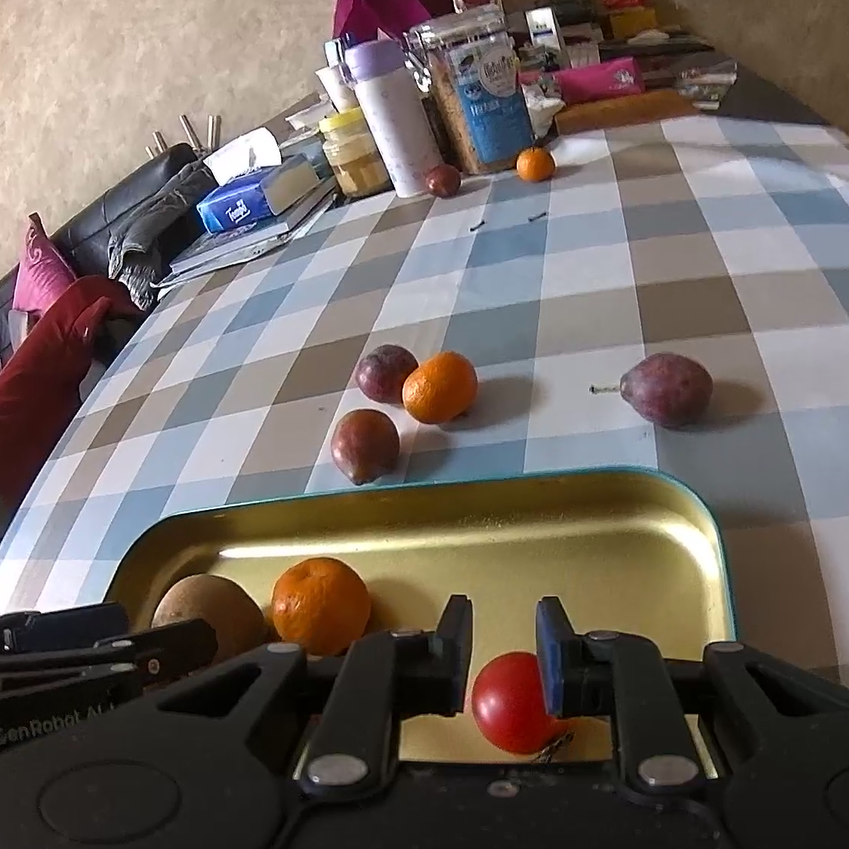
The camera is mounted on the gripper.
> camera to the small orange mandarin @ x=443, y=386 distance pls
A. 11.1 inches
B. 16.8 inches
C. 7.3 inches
A
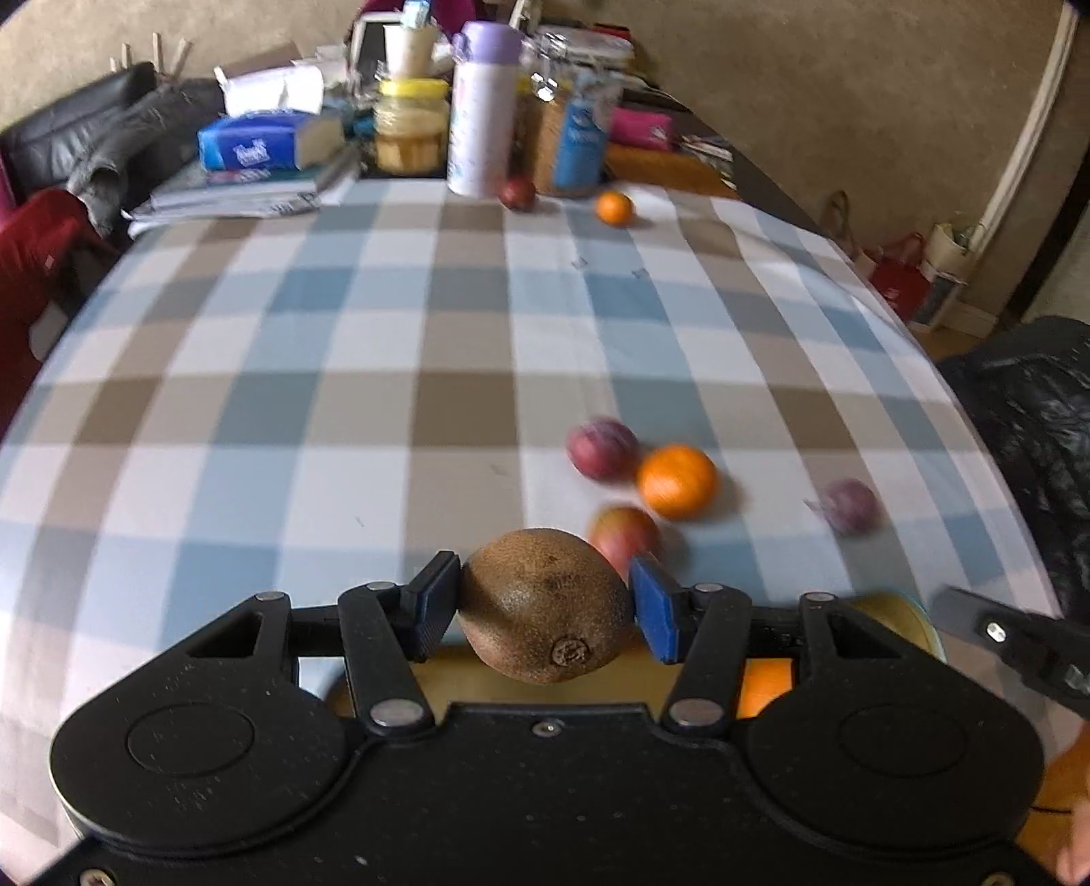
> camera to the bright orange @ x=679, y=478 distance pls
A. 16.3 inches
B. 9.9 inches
B
